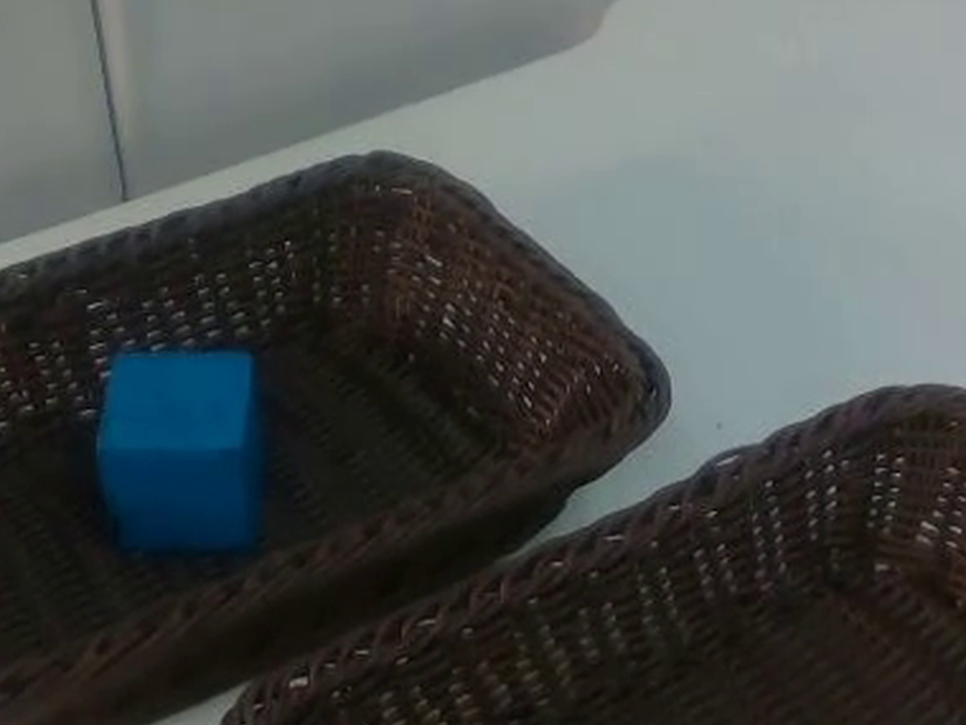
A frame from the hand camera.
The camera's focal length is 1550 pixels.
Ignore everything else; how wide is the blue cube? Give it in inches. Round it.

~2 inches.

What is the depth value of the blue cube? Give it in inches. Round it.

~20 inches.

